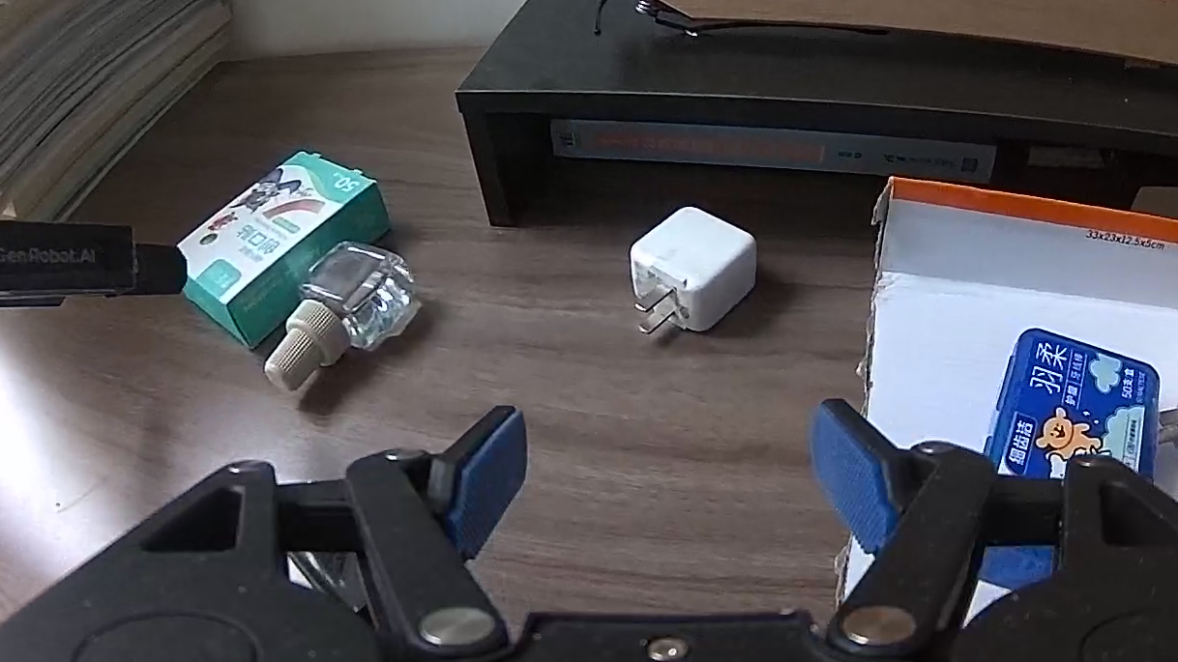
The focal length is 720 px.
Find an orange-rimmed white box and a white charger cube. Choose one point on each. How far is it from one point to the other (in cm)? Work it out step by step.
Orange-rimmed white box: at (972, 267), depth ≈ 29.6 cm
White charger cube: at (692, 267), depth ≈ 28.3 cm
Difference in the image plane ≈ 12.3 cm
Depth difference = 29.6 - 28.3 = 1.3 cm
Distance = sqrt(difference in the image plane^2 + depth difference^2) = sqrt(12.3^2 + 1.3^2) = 12.4 cm
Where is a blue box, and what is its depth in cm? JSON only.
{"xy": [1069, 397], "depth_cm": 21.3}
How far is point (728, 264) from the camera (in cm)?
28.6
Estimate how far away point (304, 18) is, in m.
0.534
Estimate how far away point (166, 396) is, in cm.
27.1
